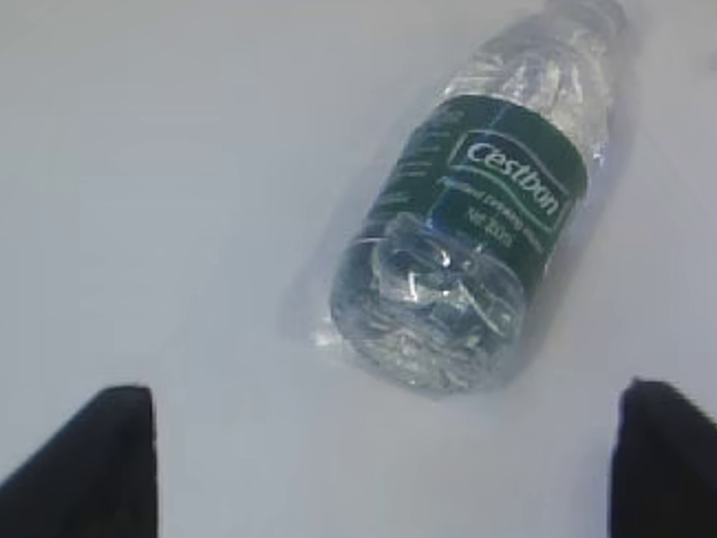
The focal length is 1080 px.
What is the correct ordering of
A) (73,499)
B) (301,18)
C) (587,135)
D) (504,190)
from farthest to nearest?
(301,18)
(587,135)
(504,190)
(73,499)

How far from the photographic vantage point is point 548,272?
38.8 cm

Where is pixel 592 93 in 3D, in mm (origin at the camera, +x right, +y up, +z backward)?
(82, 61, -376)

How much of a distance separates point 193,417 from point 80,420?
0.263 m

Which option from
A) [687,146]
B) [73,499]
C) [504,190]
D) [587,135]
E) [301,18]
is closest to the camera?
[73,499]

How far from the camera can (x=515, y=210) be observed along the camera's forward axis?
0.340 meters

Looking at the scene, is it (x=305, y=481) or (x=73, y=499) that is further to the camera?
(x=305, y=481)

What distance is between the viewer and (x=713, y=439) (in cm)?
10.5

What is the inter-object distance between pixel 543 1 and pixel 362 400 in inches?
7.85

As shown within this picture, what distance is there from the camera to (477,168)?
34.3 cm

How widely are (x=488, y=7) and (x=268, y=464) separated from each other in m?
0.220

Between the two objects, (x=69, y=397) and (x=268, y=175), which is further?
(x=268, y=175)

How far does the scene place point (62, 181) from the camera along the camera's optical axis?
0.425 metres

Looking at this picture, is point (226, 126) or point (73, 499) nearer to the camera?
point (73, 499)

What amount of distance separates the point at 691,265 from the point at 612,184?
43mm

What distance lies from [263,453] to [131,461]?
255 mm

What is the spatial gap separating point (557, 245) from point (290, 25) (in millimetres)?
156

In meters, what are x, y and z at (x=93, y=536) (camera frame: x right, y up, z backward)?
(-0.023, -0.023, -0.099)

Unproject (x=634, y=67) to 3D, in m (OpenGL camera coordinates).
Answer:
(0.112, 0.082, -0.436)

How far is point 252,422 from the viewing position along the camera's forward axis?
36.6cm

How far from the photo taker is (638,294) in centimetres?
38.2

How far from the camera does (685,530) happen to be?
9.7cm

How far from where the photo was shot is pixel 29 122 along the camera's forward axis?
443 millimetres
